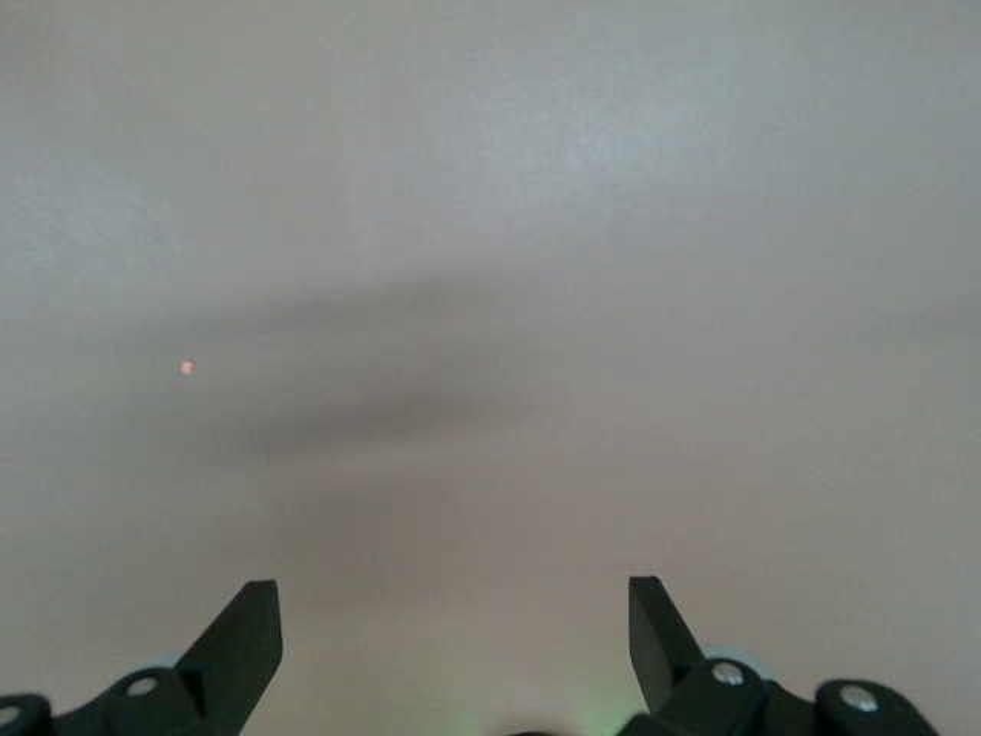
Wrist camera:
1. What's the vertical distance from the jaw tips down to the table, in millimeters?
403mm
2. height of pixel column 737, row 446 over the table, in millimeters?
0mm
